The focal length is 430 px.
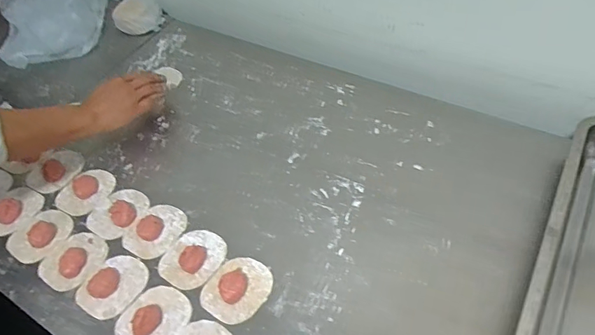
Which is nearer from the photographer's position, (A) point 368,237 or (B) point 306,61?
(A) point 368,237

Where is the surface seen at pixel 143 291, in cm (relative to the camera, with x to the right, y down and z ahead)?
(-20.3, 16.5, 56.8)

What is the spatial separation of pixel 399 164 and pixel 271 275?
25.4cm

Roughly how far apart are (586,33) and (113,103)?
71.7 cm

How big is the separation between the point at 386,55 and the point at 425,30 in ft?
0.25

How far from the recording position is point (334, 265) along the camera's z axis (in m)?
0.56

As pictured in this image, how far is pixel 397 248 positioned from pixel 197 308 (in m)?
0.27

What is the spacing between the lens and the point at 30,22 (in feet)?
2.85

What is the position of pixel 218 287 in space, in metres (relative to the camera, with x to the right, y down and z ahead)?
(-0.102, 0.154, 0.550)

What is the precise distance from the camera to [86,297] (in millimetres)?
560

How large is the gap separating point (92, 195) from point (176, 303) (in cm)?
24.2

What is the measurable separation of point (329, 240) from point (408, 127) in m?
0.24

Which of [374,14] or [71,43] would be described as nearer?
[374,14]

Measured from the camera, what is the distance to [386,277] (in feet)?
1.78

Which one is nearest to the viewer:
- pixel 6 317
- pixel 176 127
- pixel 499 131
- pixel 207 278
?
pixel 207 278

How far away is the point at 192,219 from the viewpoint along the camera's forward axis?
63.3cm

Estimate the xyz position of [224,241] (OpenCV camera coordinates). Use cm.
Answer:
(-10.3, 10.4, 60.5)

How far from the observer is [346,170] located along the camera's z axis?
65.5 centimetres

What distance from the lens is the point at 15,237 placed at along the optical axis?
0.63 metres

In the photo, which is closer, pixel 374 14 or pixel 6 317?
pixel 374 14

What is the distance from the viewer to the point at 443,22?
0.69 metres

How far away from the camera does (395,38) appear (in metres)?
0.73

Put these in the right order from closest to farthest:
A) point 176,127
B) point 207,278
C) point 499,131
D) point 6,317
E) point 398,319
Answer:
point 398,319 < point 207,278 < point 499,131 < point 176,127 < point 6,317
